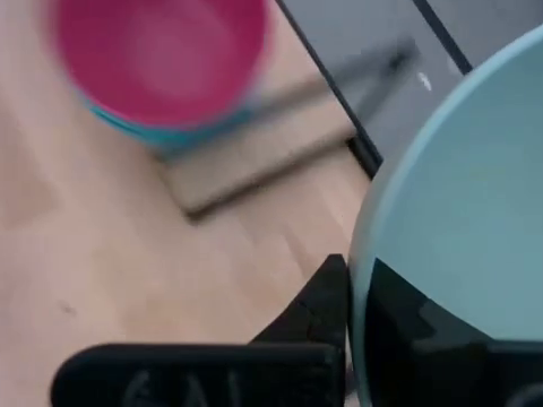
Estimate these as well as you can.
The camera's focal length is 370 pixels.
Operator: Say how much deeper the point at x=472, y=25 sits than the point at x=428, y=331. Use centimetres. Tell me briefly.
Robot: The point at x=472, y=25 is farther from the camera than the point at x=428, y=331 by 152.8 centimeters.
